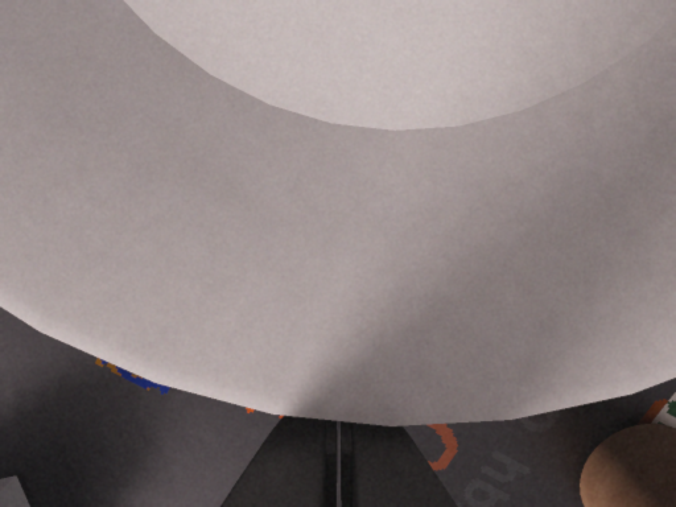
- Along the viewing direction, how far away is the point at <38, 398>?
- 9.7 centimeters
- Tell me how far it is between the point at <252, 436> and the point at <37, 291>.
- 5.1 centimeters
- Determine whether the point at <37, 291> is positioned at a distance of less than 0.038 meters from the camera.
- nope
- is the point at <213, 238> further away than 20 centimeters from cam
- nope
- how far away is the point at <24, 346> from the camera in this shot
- 9.5 centimeters
